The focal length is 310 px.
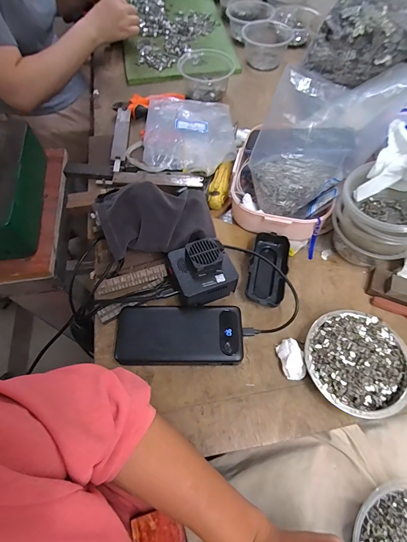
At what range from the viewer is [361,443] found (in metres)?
0.370

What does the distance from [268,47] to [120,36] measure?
334mm

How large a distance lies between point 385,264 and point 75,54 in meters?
0.737

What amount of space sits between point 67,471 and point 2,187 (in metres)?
0.422

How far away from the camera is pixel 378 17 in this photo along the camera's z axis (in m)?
0.476

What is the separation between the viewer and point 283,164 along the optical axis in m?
0.438

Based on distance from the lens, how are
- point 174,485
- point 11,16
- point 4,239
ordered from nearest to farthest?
1. point 174,485
2. point 4,239
3. point 11,16

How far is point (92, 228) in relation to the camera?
46.0 centimetres

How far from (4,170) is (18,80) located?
0.238m

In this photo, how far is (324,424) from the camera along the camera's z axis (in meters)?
0.350

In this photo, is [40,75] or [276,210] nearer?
[276,210]

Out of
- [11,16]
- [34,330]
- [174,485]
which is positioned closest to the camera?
[174,485]

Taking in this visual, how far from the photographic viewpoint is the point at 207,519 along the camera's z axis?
26.0cm

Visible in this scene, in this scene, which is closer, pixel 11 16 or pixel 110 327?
pixel 110 327

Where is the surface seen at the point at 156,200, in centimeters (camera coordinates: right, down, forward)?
(-6.1, -9.1, 39.9)

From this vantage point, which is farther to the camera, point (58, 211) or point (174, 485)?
point (58, 211)

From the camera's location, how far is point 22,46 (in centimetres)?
64.7

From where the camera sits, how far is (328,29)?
20.87 inches

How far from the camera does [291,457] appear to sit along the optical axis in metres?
0.363

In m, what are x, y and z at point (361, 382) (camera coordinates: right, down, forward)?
(0.180, 0.127, 0.349)

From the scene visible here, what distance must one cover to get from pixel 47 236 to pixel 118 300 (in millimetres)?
213

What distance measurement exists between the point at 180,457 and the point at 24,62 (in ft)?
2.411

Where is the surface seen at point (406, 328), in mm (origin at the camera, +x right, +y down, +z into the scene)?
(270, 77, 409)
